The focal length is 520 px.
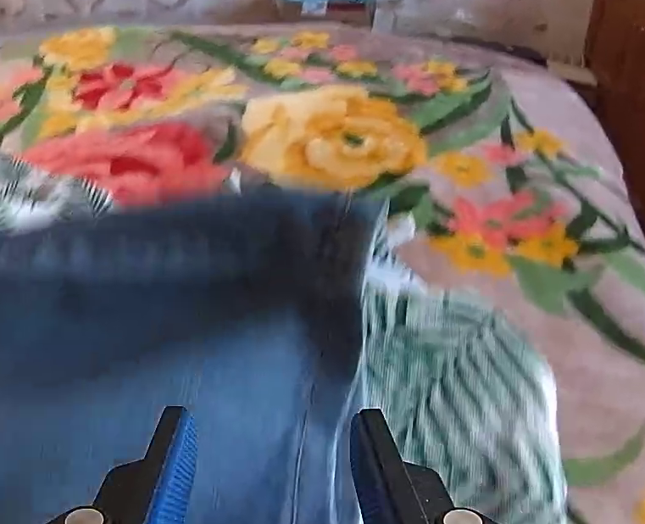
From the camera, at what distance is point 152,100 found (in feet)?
2.627

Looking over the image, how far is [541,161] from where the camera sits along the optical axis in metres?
0.732

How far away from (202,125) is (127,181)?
0.144m

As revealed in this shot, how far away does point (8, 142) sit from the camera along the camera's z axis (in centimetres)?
72.2

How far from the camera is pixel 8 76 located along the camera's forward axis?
2.743ft

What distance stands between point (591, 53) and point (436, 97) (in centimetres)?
122.4

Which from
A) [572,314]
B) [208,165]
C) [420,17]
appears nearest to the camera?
[572,314]

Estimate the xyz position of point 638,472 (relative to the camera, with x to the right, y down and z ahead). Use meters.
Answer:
(0.317, 0.199, 0.423)

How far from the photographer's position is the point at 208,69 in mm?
882

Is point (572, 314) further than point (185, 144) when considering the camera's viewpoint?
No

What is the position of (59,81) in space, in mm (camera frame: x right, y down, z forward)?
(-479, -343, 855)

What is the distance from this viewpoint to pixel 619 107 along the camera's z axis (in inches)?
58.51

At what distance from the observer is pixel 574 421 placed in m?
0.466

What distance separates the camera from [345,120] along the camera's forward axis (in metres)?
0.758

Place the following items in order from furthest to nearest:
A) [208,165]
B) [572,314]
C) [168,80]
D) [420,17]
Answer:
[420,17]
[168,80]
[208,165]
[572,314]

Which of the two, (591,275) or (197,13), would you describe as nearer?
(591,275)

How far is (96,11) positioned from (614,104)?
188.0cm

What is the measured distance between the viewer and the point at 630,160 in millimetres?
1439

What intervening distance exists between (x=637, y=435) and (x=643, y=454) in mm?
23

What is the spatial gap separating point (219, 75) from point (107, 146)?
255 millimetres

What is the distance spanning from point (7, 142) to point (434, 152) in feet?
2.160

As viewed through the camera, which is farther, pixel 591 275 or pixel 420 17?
pixel 420 17

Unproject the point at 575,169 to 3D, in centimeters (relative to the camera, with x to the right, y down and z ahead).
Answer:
(38.1, -14.1, 72.0)
